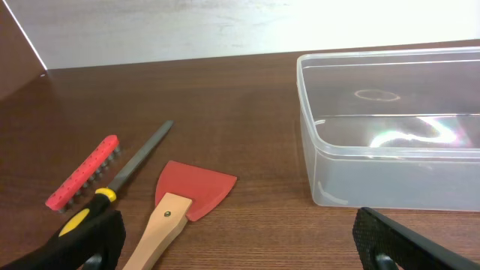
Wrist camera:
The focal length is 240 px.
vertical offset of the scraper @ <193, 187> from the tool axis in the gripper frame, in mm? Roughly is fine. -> Go 112 mm down.
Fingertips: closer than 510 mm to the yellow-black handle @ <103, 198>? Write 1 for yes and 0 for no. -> 1
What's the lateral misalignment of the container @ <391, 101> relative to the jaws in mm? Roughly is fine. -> My estimate is 220 mm right.
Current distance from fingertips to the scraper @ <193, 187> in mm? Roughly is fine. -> The scraper @ <193, 187> is 205 mm away.
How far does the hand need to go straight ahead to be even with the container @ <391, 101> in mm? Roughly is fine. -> 271 mm.
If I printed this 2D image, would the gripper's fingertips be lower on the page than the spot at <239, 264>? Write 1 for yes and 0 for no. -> 0.
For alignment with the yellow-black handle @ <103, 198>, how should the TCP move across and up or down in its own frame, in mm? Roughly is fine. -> You'd move 157 mm left and 114 mm down.
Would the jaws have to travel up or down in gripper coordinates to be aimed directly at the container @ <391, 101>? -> It's down.
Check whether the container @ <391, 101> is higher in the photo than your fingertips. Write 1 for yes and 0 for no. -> 1.
